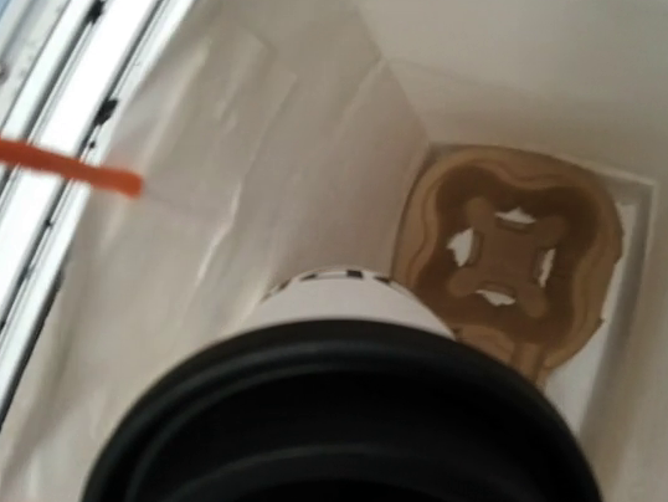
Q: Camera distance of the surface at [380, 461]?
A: Approximately 8 cm.
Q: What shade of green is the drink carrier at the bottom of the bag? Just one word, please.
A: Brown
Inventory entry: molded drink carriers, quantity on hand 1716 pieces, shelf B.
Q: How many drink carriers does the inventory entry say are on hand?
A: 1716 pieces
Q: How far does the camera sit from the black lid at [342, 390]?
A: Approximately 9 cm.
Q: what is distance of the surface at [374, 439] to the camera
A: Approximately 8 cm.
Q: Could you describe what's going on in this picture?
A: A white cup with a black lid is seen close up from above, in front of what looks like the inside of a pale paper bag. A brown molded cup carrier sits at the bottom of the bag. An orange stick-like object pokes in from the left, near some shiny metallic edges.
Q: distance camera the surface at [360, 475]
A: Approximately 8 cm.
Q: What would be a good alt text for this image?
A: A black-lidded white cup held above a pale paper bag with a brown drink carrier inside.
